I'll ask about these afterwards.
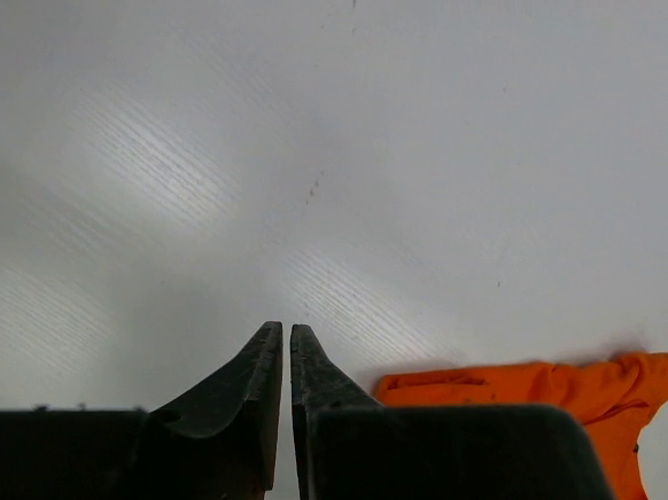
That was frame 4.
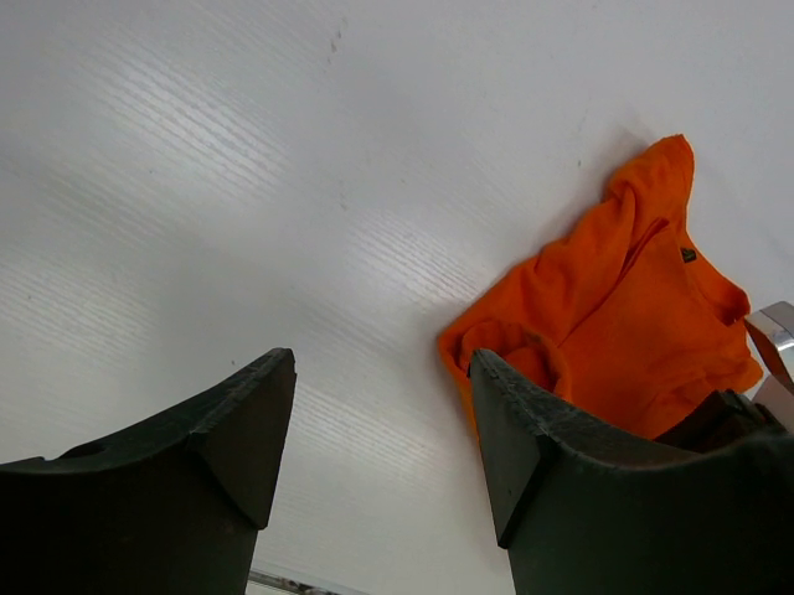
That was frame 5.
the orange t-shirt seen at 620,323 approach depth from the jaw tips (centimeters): 13.3
